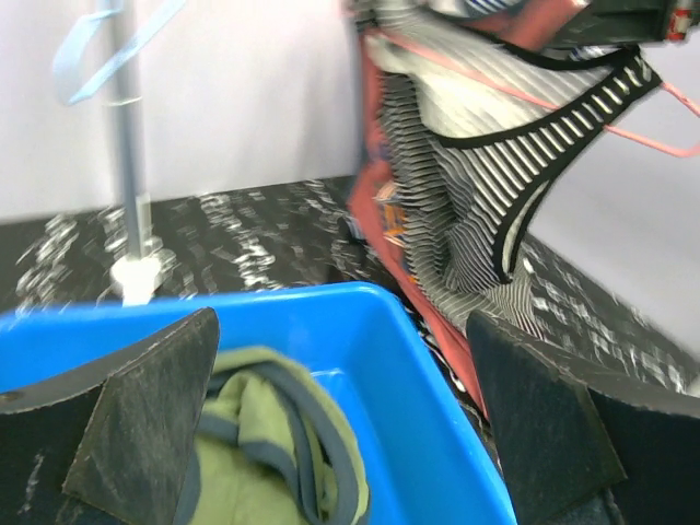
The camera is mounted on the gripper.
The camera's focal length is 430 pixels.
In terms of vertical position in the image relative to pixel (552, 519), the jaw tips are further up.
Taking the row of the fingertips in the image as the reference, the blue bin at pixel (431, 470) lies below it.
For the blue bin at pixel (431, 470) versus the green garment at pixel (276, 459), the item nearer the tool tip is the green garment.
